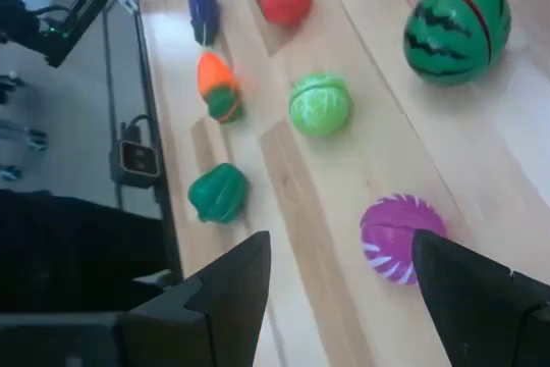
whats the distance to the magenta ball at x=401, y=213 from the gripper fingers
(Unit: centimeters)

9.2 centimeters

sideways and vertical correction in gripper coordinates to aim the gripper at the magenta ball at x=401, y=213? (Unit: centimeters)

right: 4.2 centimeters, then down: 2.7 centimeters

